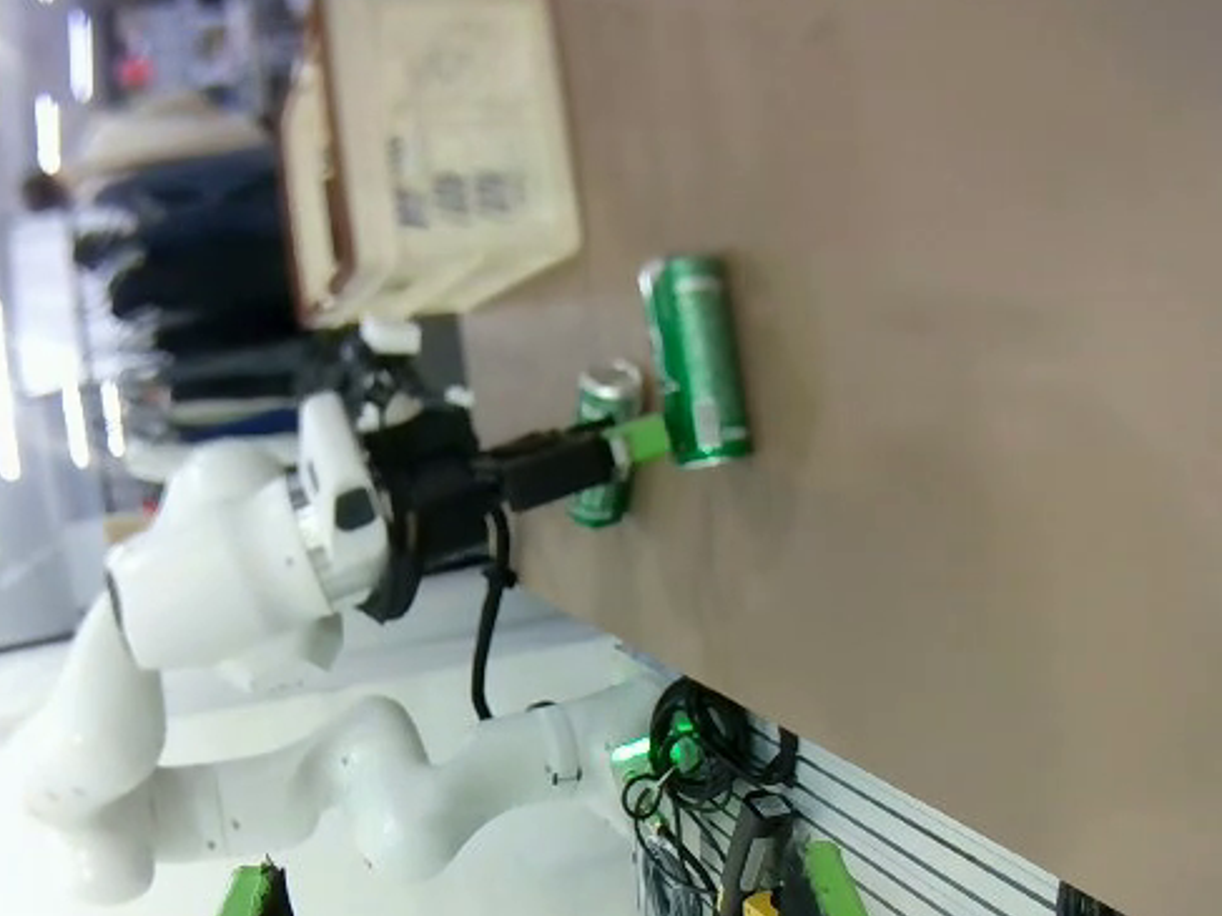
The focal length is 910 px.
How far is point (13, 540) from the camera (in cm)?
263.3
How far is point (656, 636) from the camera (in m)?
0.742
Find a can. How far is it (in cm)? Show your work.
Position in the image: (686, 284)
Edge pixels: (679, 258), (711, 466)
Span in the image = sqrt((711 - 679)**2 + (466 - 258)**2) = 210 px
Physical span ~ 12.9 cm
Depth = focal length * physical span / span in the image = 910 * 12.9 / 210 = 55.9 cm
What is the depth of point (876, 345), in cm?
42.5
